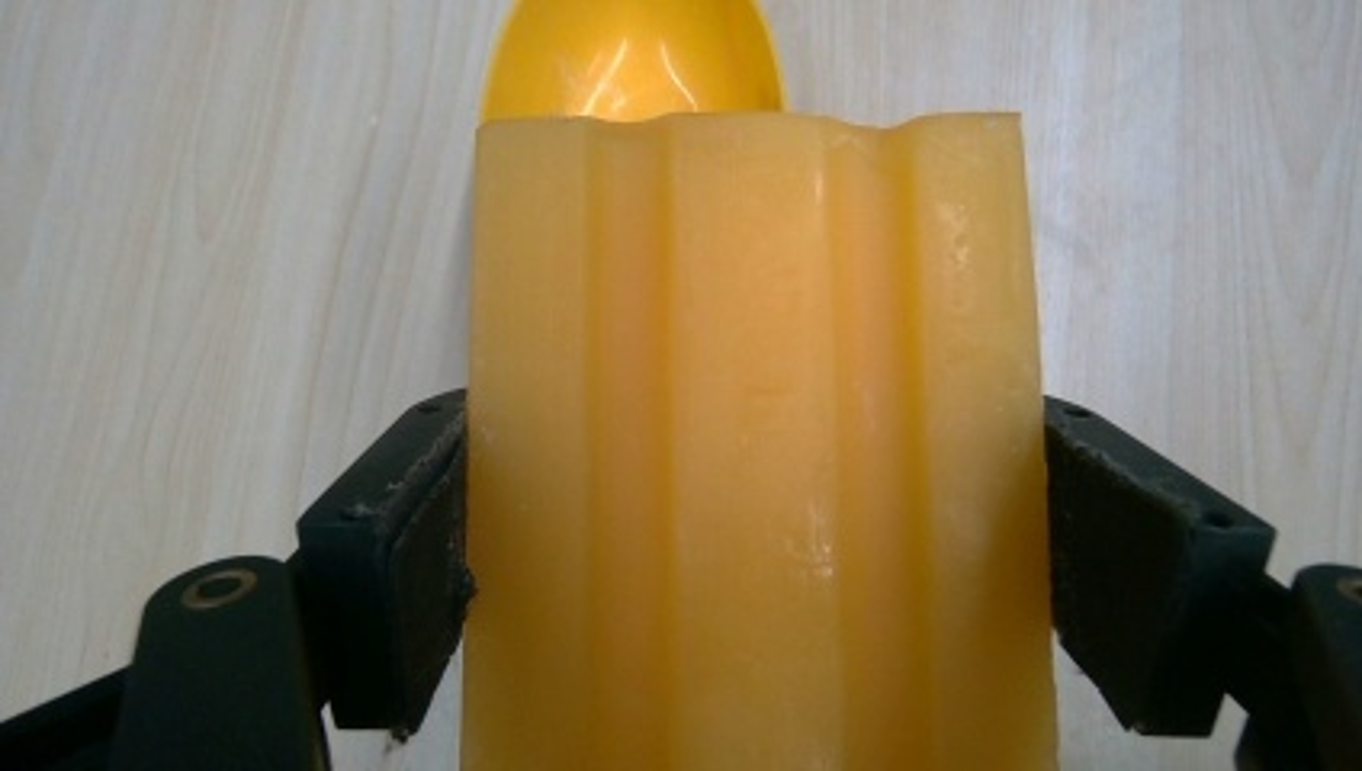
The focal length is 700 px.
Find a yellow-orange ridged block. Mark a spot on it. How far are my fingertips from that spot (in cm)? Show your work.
Where the fingertips would meet: at (740, 432), depth ~ 11.4 cm
Yellow-orange ridged block: at (759, 557), depth ~ 7.7 cm
Ahead = object depth - fingertip depth = 7.7 - 11.4 = -3.7 cm
Right of the fingertips ~ -0.1 cm
Down from the fingertips ~ 1.1 cm
Distance = sqrt(ahead**2 + right**2 + down**2) = sqrt((-3.7)**2 + (-0.1)**2 + 1.1**2) = 3.9 cm
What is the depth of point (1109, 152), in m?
0.22
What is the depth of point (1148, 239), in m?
0.21
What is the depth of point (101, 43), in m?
0.25
